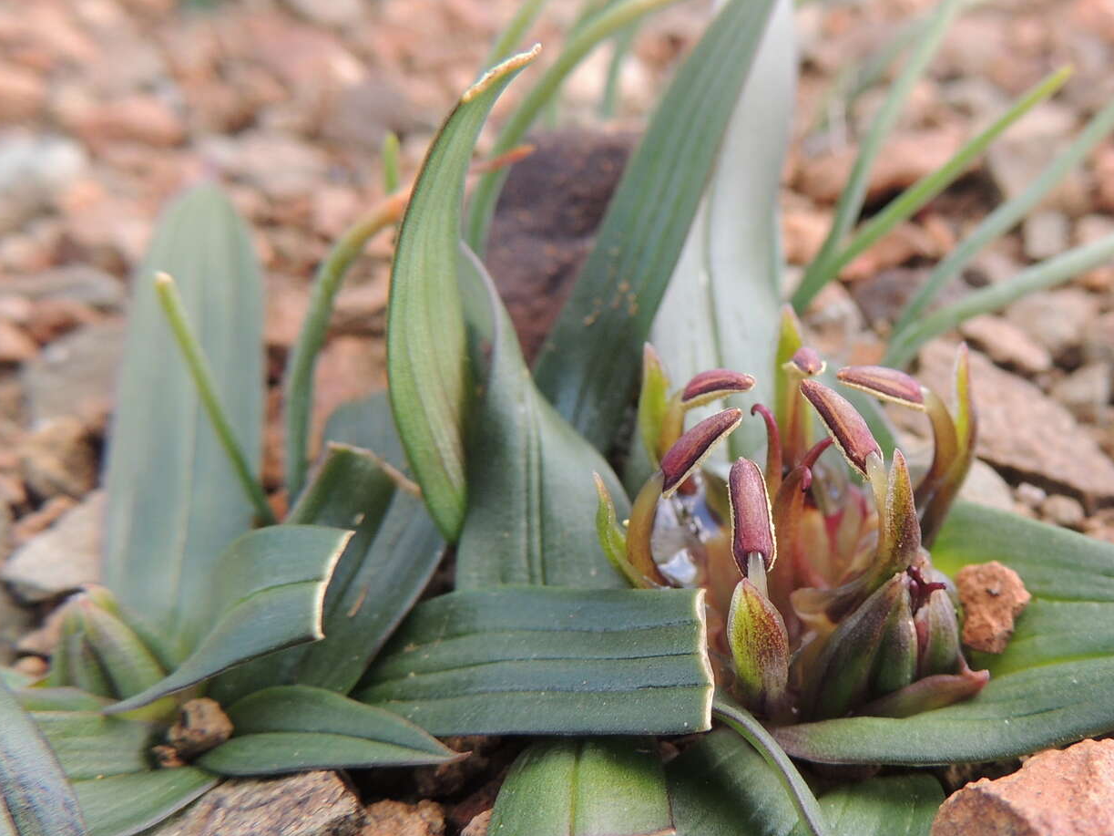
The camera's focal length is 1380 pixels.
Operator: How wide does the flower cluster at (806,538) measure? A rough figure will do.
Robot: To grasp the flower cluster at (806,538), the gripper must open about 17 millimeters.
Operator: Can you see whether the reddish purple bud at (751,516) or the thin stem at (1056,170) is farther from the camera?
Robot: Measured from the camera, the farther of the reddish purple bud at (751,516) and the thin stem at (1056,170) is the thin stem.
